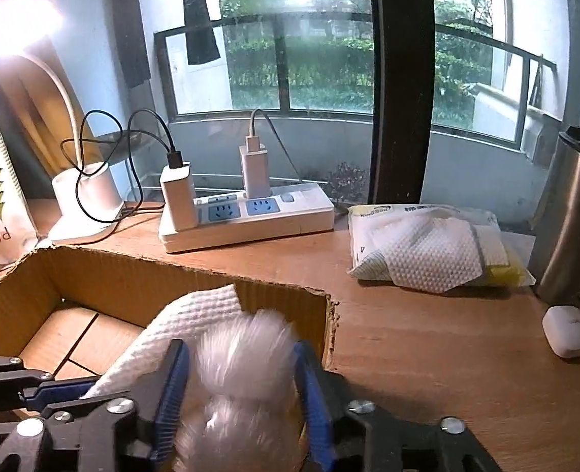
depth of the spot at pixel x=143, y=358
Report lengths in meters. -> 0.13
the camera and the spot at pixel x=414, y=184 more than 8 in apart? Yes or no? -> yes
